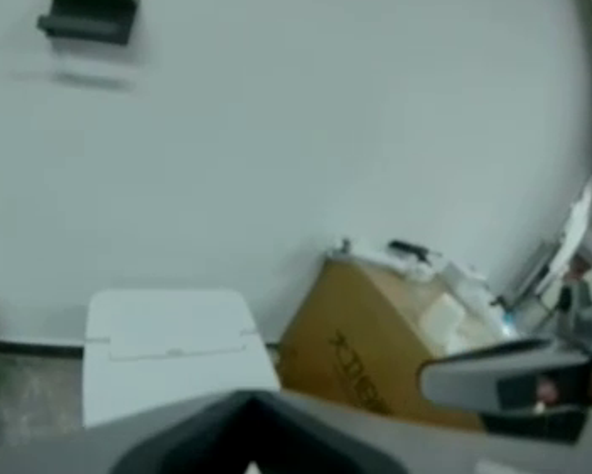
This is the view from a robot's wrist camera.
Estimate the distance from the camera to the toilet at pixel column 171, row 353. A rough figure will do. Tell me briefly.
Around 44 cm.

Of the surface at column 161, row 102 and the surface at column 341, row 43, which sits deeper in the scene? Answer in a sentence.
The surface at column 341, row 43, it's more distant.

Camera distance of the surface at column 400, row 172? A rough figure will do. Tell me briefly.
Roughly 87 cm.

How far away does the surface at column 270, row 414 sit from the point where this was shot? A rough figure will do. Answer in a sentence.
It's roughly 8 cm from the lens.

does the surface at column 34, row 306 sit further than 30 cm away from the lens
yes

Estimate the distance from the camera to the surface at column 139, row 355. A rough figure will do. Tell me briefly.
Approximately 40 cm.

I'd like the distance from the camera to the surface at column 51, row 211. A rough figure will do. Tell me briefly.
44 cm or so.

